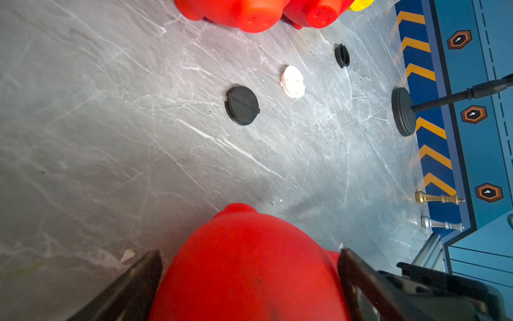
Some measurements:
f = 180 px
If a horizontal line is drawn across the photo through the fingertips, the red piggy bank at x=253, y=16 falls above it.
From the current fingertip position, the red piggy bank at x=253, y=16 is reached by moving 0 in right, 4 in up and 4 in forward.
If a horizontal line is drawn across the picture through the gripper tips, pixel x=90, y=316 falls below it.
